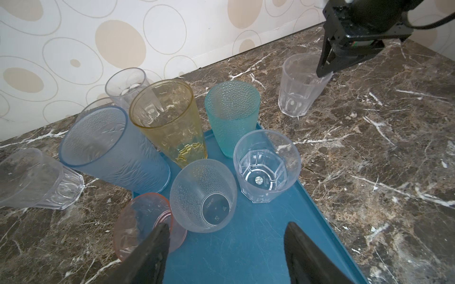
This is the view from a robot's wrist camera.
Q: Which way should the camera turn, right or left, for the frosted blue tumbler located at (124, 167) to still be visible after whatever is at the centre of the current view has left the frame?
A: Left
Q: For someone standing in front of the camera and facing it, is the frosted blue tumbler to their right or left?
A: Right
